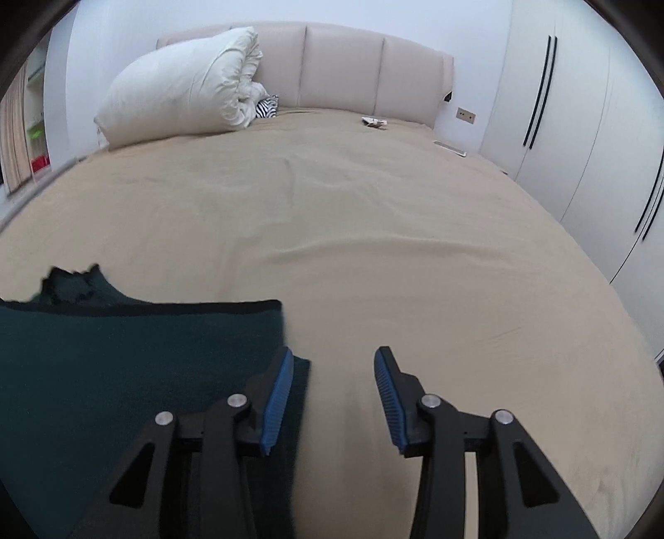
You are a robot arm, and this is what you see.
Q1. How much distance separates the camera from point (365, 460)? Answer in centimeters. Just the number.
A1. 12.8

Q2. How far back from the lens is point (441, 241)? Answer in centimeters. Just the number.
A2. 30.6

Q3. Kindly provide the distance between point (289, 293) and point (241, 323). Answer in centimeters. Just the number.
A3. 5.6

